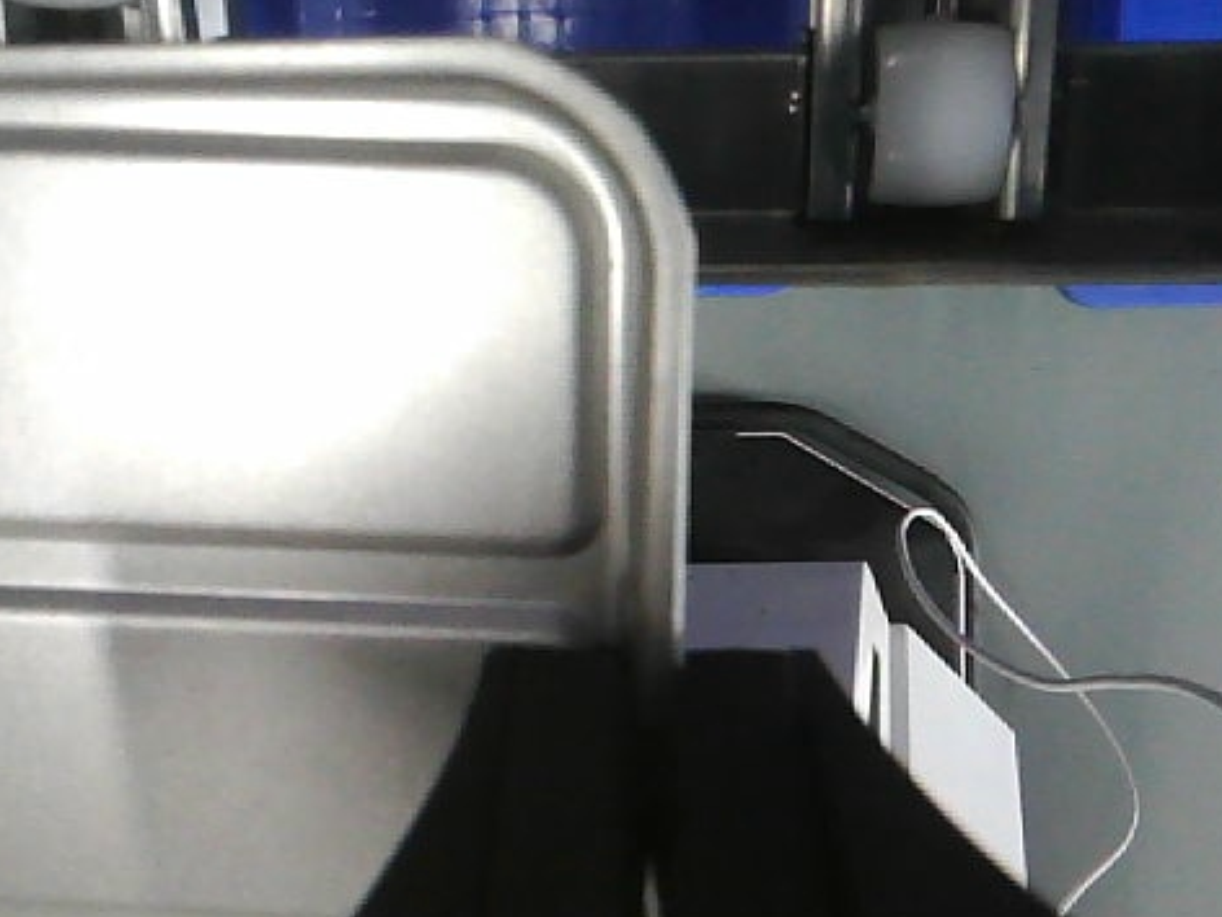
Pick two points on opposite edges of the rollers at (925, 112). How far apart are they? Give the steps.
Actual size ≈ 2.4 cm
Opposite edges: (871, 112), (1013, 112)
Size in pixels = 1013 - 871 = 142 px
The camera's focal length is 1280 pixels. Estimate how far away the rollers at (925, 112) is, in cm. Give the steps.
Depth = focal length × actual size / size in pixels = 1280 × 2.4 / 142 = 21.6 cm
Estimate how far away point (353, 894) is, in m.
0.145
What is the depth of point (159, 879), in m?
0.143
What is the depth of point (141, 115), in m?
0.119
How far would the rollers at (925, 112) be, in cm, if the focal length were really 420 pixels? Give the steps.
Depth = focal length × actual size / size in pixels = 420 × 2.4 / 142 = 7.1 cm
